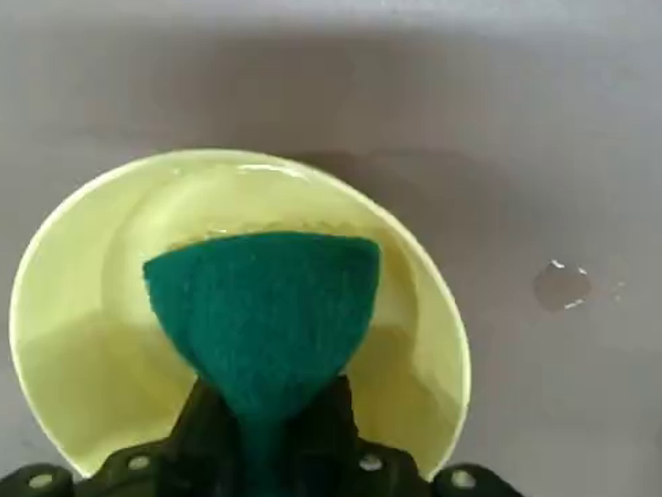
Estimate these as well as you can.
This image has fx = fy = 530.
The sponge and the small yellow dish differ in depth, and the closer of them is the sponge.
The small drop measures 1.8 cm across.
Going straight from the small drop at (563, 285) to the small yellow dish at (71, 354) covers 15.1 cm.
